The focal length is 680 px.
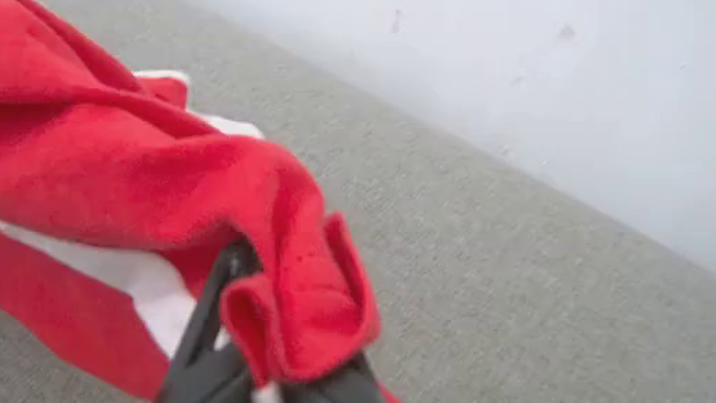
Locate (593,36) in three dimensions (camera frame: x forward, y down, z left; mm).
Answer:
(487, -113, -159)

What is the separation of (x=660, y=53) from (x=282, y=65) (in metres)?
0.25

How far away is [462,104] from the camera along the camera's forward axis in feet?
1.88

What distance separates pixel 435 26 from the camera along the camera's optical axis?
1.789 feet

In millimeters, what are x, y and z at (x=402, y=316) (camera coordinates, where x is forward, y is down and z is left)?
(309, 51, -18)

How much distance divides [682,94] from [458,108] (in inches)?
6.42

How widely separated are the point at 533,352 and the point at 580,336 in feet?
0.10

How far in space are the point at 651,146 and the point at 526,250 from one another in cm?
19.3

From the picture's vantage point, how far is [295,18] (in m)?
0.61

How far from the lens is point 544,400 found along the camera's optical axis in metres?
0.30

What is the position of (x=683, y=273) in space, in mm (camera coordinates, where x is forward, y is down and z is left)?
(399, 40, -176)

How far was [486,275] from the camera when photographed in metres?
0.35

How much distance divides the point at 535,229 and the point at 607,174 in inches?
6.94

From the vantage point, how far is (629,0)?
0.46 meters

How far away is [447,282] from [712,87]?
254mm

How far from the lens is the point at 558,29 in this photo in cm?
49.7

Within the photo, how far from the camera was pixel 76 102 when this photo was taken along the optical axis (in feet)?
0.38

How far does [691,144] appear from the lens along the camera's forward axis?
49.4cm
